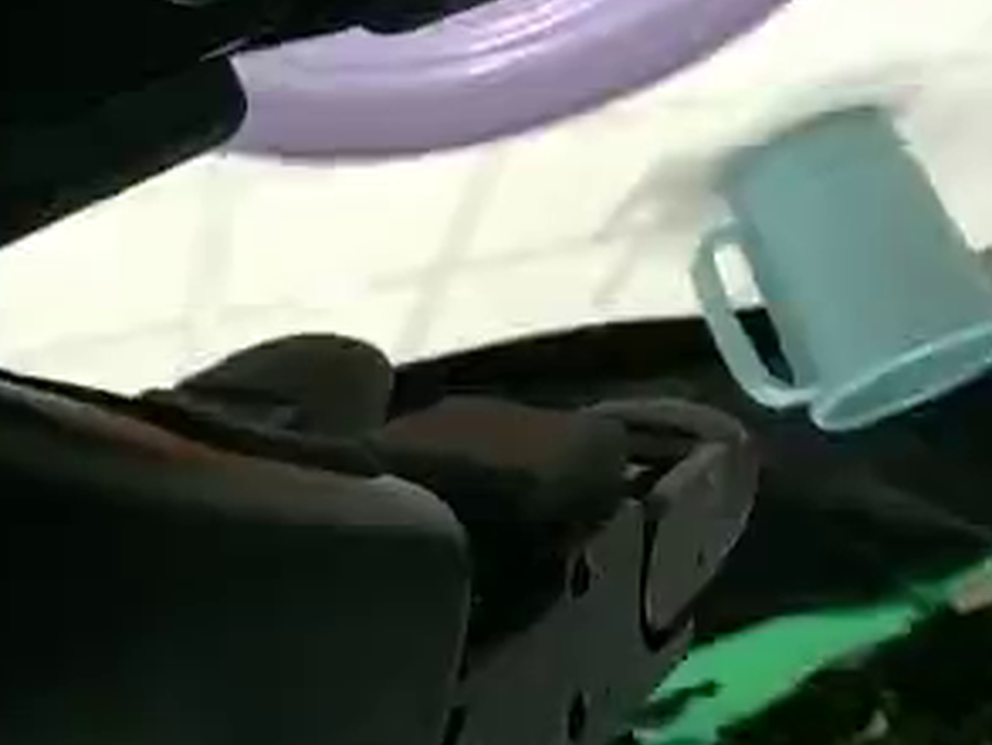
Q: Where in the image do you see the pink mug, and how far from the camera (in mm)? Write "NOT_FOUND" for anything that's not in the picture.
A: NOT_FOUND
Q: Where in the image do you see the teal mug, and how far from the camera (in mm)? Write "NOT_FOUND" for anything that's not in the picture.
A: (854, 275), 442 mm
